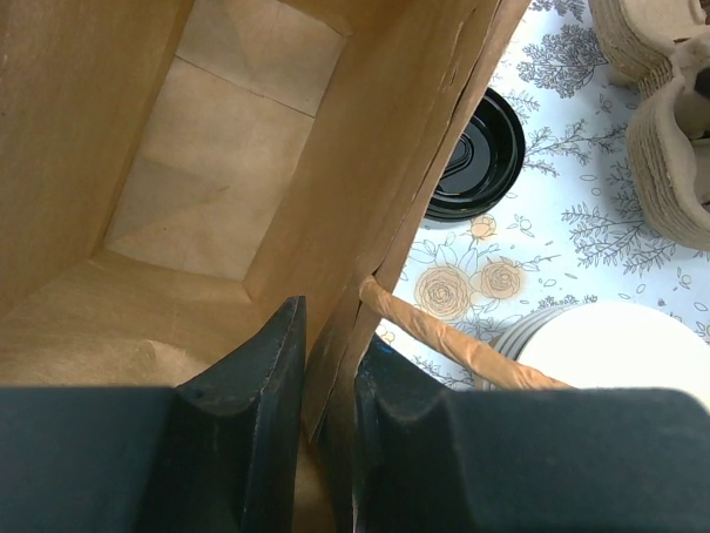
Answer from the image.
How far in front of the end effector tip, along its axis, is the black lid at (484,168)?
6.3 in
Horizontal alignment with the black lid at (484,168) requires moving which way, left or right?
right
